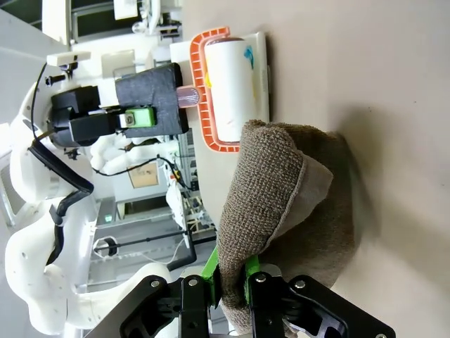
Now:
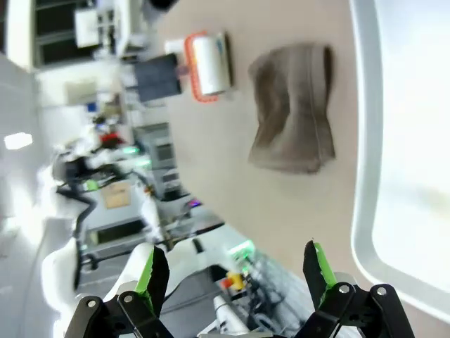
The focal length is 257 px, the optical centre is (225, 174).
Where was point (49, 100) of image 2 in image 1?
[84, 71]
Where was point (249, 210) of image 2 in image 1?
hidden
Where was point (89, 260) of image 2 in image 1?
[107, 245]
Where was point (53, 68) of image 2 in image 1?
[91, 40]
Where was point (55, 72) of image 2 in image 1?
[92, 43]
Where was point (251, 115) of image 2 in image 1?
hidden
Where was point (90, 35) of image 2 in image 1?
[128, 7]
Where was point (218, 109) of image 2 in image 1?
hidden
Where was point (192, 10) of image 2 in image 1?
out of view
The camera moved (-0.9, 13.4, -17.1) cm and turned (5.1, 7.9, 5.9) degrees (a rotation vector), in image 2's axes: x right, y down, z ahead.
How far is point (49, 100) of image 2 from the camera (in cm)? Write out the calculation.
In image 1: (84, 71)
Lens distortion: too large to triangulate
Estimated depth ≈ 420.4 cm
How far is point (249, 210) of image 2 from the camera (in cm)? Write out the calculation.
In image 1: hidden, so can't triangulate
Estimated depth ≈ 53.0 cm
